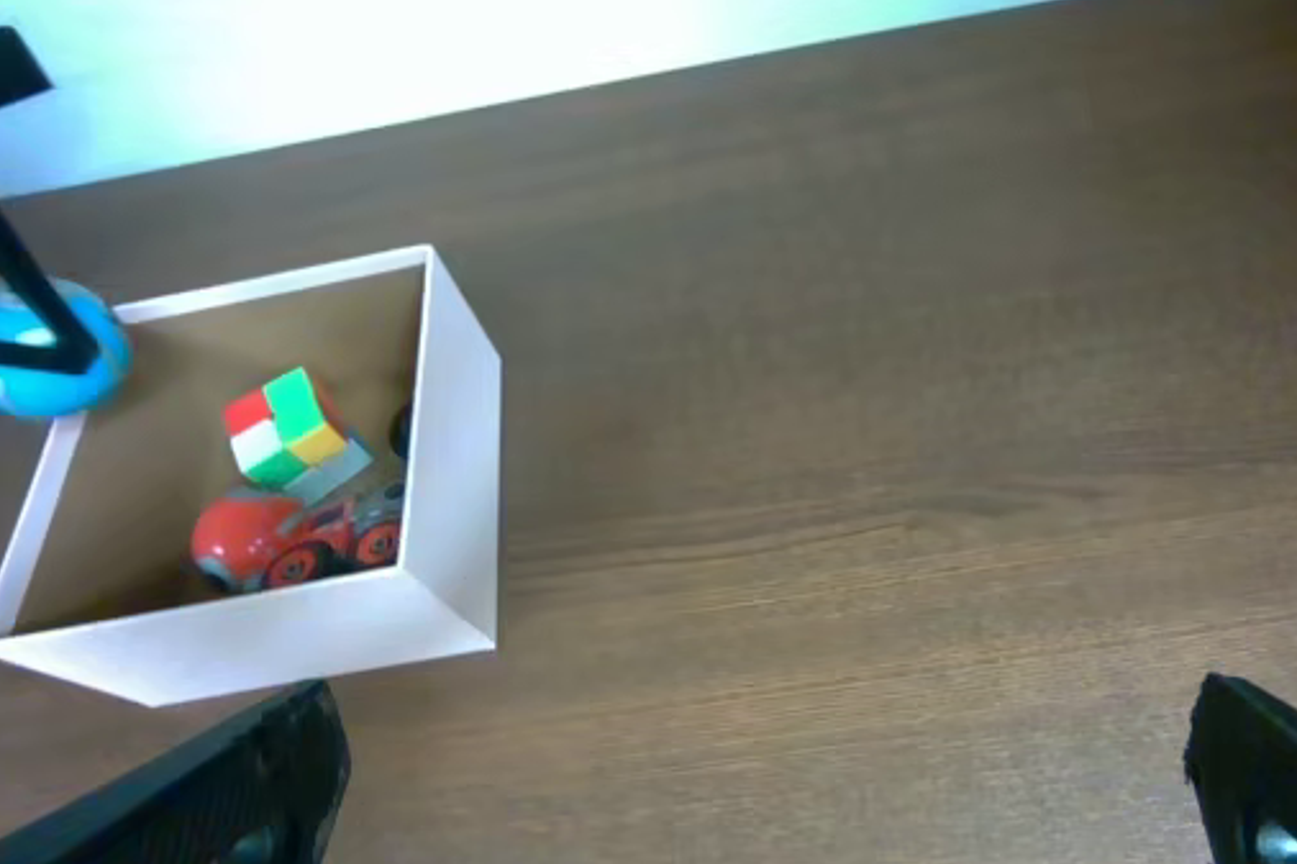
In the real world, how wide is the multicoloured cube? 5.3 centimeters
